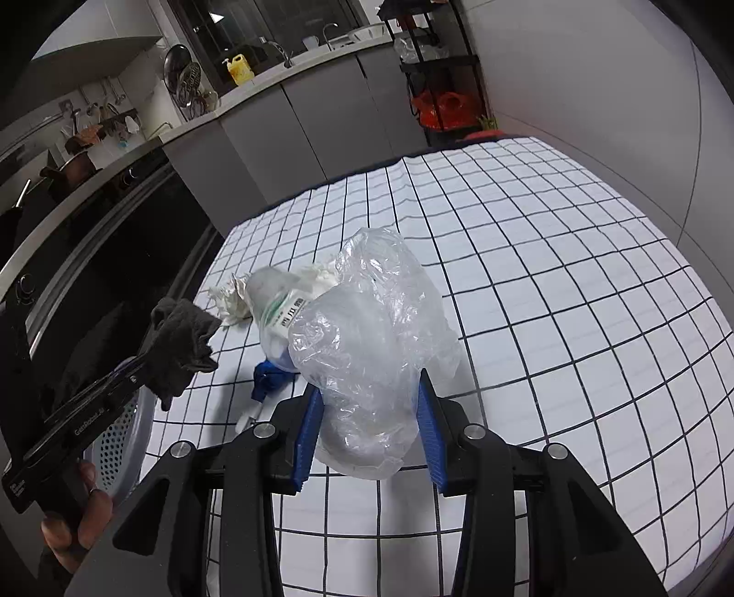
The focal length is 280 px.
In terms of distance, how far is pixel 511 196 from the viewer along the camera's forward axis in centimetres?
31.3

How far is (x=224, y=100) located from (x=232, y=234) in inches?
62.49

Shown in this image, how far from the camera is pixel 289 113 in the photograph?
1.020 m

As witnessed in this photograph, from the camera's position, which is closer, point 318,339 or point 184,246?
point 318,339

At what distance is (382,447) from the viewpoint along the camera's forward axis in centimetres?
11.6

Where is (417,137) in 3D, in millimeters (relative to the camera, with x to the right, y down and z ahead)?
(236, -842, 1142)

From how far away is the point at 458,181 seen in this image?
37.5cm

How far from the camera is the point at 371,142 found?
3.833ft

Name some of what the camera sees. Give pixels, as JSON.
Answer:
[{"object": "crumpled transparent plastic bag", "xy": [371, 331]}]

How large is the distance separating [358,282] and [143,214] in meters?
0.820

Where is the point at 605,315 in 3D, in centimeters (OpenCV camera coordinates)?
(19.9, 0.1, 17.4)

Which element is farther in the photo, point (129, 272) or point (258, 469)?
point (129, 272)

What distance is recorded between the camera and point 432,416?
8.8 centimetres

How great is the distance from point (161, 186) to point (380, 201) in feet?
2.494

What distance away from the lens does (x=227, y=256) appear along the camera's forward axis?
1.585 ft

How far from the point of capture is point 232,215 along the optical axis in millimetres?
1044

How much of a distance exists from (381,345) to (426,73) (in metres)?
1.339

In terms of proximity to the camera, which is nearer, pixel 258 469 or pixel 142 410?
pixel 258 469
